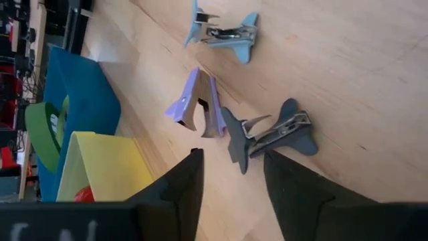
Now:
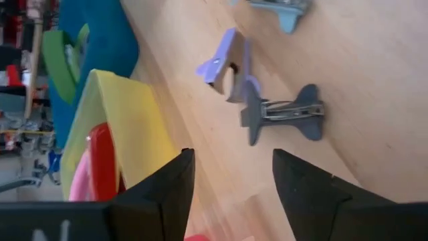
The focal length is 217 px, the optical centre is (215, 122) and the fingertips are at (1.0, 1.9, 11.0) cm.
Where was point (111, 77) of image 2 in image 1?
[91, 136]
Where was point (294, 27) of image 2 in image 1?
[249, 56]
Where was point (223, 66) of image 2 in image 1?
[190, 103]
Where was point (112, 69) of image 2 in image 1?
[93, 129]
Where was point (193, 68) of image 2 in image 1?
[163, 111]
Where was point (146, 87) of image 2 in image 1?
[129, 141]
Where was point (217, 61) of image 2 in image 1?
[183, 99]
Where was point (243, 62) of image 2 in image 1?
[212, 97]
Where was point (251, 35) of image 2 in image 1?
[215, 72]
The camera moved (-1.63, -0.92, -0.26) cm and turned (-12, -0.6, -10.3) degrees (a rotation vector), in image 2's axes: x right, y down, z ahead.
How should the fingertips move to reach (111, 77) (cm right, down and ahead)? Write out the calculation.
Match in image 1: (91, 136)
Lens distortion: small
Without the rotation = (91, 136) rotated by (12, 0.6, 10.3) degrees = (95, 68)
Disparity in x = 95 - 111 = -16 px
Pixels from centre = 95 - 215 = -120 px
Depth = (focal length * move right - pixels from centre * move ahead) / disparity = (217 * (-1.63) - (-120) * (-0.26)) / (-16) = (-353.71 - 31.2) / (-16) = -384.91 / (-16) = 24.1 cm
Right of the camera ≈ -11.7 cm
Down from the camera ≈ -5.1 cm
From the fingertips = (right, down, depth) - fingertips = (-11.7, -5.1, 24.1) - (1.0, 1.9, 11.0) = (-12.7, -7.0, 13.1) cm
If I closed now, would that point be between the fingertips? no
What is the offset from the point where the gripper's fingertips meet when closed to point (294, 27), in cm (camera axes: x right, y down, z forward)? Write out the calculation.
Match in image 1: (249, 56)
Lens distortion: small
Without the rotation = (249, 56) rotated by (12, 0.6, 10.3) degrees = (271, 11)
Disparity in x = 271 - 294 = -23 px
Pixels from centre = 271 - 215 = 56 px
Depth = (focal length * move right - pixels from centre * move ahead) / disparity = (217 * (-1.63) - 56 * (-0.26)) / (-23) = (-353.71 - (-14.56)) / (-23) = -339.15 / (-23) = 14.7 cm
Right of the camera = (x - centre x) * depth / focal length = (294 - 215) * 14.7 / 217 = 5.4 cm
Down from the camera = (y - centre y) * depth / focal length = (27 - 122) * 14.7 / 217 = -6.4 cm
From the fingertips = (right, down, depth) - fingertips = (5.4, -6.4, 14.7) - (1.0, 1.9, 11.0) = (4.4, -8.3, 3.7) cm
If I closed now, would that point be between the fingertips? no
